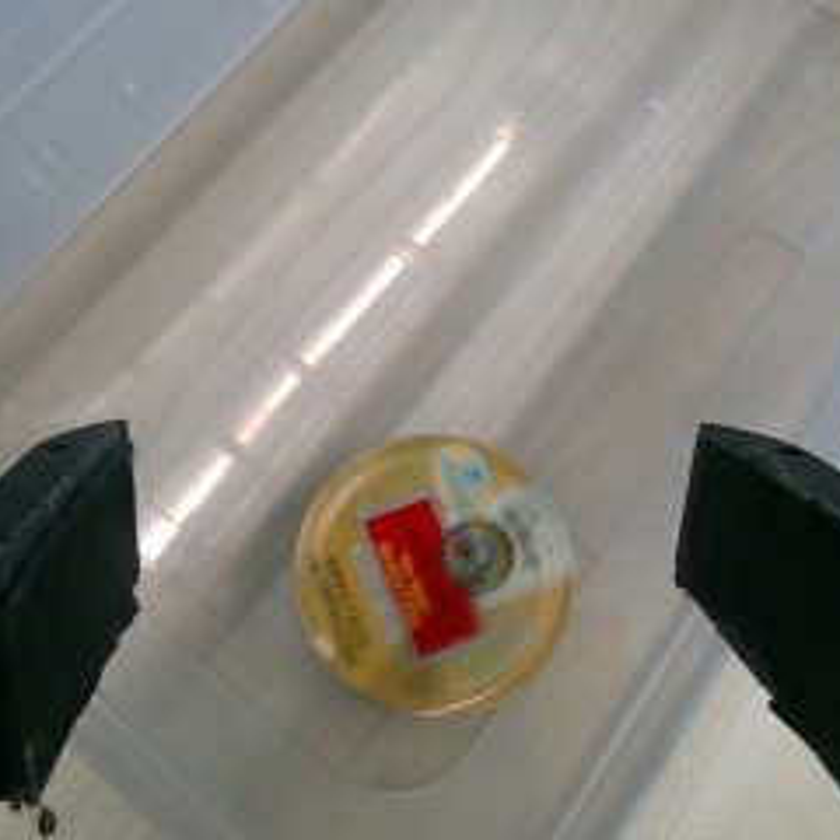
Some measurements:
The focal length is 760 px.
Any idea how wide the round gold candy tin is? 7.5 cm
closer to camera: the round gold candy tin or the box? the round gold candy tin
